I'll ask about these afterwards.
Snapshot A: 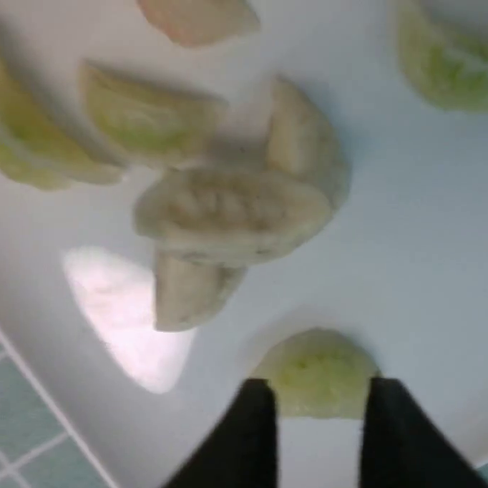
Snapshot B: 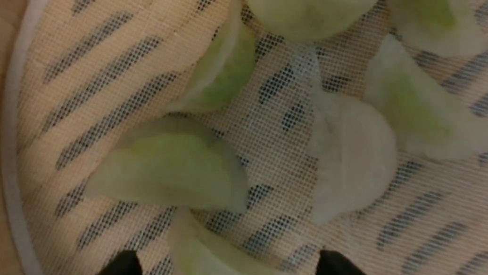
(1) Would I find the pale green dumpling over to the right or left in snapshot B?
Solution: Right
